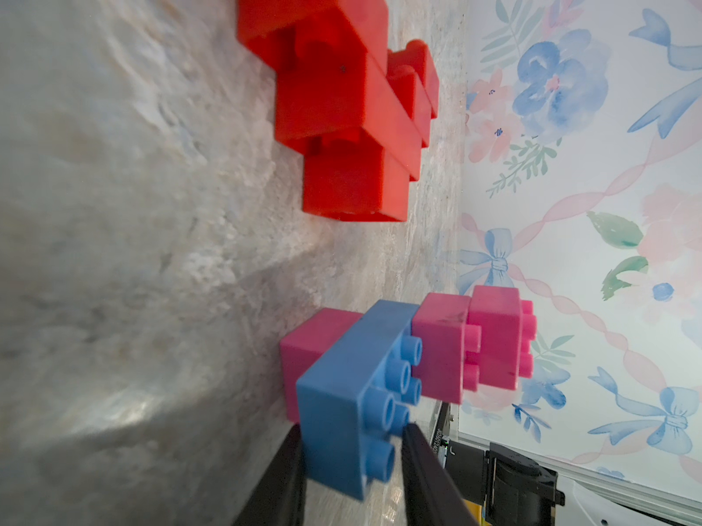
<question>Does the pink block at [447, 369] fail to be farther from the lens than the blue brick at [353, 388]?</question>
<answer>no</answer>
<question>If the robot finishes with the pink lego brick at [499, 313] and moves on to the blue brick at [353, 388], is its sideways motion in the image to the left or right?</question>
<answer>left</answer>
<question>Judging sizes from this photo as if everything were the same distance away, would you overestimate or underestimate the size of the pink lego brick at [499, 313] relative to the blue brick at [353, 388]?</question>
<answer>underestimate</answer>
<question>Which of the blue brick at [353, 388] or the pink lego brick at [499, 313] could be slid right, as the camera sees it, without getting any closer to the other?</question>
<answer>the pink lego brick</answer>
